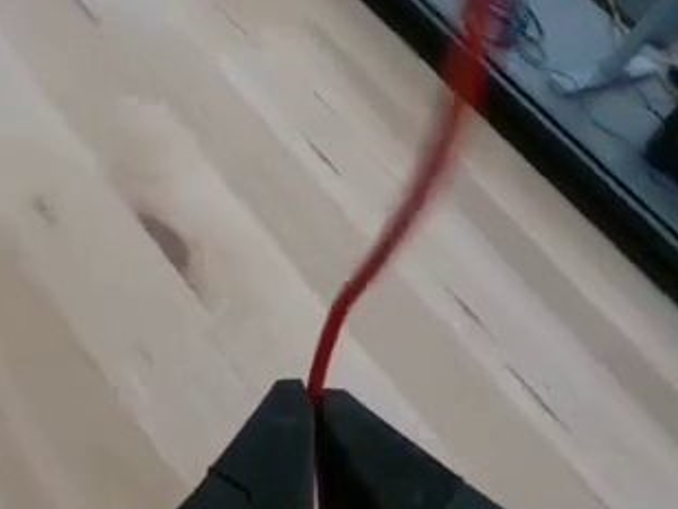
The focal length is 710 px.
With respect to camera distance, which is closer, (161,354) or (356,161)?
(161,354)

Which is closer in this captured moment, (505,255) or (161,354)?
(161,354)

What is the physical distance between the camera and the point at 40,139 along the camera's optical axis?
25.0cm

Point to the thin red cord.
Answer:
[422,202]

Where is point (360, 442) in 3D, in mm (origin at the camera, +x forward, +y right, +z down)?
(85, 2, 23)

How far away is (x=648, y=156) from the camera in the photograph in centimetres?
238.7

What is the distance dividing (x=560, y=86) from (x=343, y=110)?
2.248 meters

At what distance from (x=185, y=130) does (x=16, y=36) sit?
0.079 metres

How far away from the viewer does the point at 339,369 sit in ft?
0.797

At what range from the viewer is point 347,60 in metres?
0.384

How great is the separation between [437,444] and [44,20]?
234 millimetres

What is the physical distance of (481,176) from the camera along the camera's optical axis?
0.366 meters

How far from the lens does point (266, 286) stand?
253 mm

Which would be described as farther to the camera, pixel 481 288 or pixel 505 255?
pixel 505 255

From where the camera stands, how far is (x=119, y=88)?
0.942ft

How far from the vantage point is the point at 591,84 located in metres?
2.539

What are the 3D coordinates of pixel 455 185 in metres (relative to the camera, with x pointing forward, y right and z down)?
(0.350, 0.054, -0.032)

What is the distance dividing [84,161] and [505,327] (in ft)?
0.584
